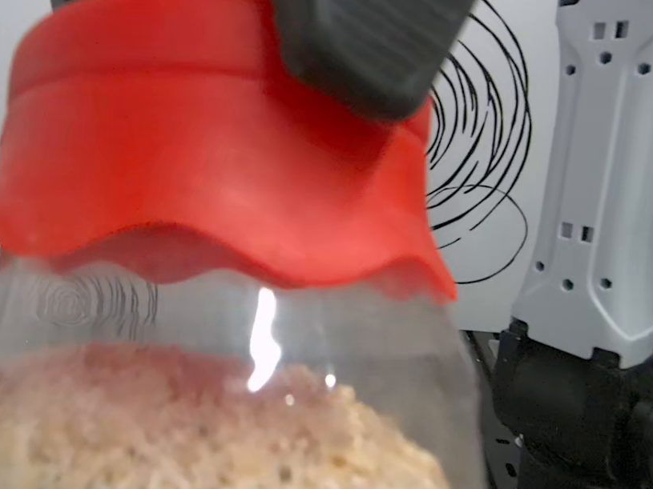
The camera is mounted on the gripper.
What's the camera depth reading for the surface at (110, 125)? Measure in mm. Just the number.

56

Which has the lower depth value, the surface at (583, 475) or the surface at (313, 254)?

surface at (313, 254)

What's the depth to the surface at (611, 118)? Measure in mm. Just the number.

331

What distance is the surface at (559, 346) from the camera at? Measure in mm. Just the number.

363

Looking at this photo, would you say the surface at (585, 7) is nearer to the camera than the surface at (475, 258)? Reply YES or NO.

YES

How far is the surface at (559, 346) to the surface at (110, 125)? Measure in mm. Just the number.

350

